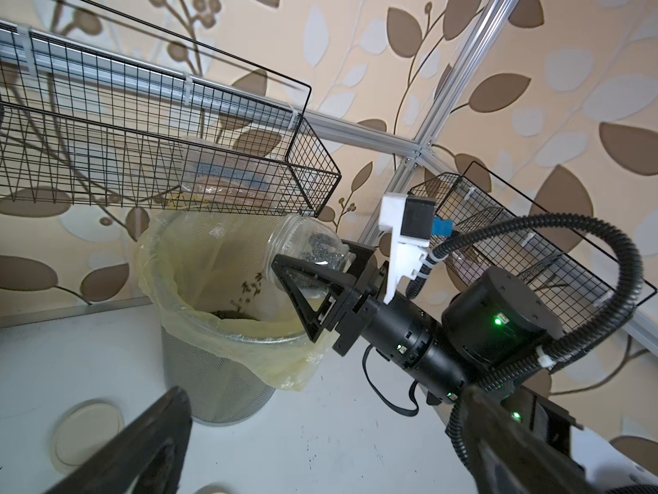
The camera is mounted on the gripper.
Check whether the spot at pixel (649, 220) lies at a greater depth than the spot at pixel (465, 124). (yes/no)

No

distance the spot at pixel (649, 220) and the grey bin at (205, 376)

Approx. 690 mm

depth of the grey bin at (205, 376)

Approx. 375 mm

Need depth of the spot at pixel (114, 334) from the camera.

Approx. 504 mm

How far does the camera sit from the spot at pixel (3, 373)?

Approx. 407 mm

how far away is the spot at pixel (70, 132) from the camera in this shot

Approx. 362 mm

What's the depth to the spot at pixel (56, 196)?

Approx. 401 mm

